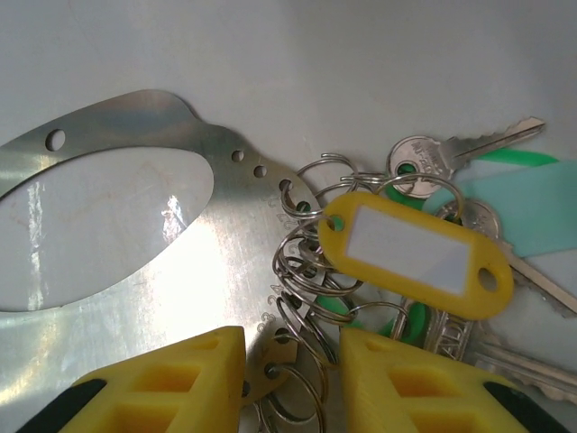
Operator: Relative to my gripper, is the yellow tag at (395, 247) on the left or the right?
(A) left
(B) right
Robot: B
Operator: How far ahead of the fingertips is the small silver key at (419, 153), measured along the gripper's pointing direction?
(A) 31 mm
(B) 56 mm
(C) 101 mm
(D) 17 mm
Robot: A
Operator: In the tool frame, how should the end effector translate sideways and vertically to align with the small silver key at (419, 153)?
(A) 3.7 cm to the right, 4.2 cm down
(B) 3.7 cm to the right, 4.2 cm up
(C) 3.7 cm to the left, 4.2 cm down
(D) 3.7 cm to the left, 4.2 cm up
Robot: B
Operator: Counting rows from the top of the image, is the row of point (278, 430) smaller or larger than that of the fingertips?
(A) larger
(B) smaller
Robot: A
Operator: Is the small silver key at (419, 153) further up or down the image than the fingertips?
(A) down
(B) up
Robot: B
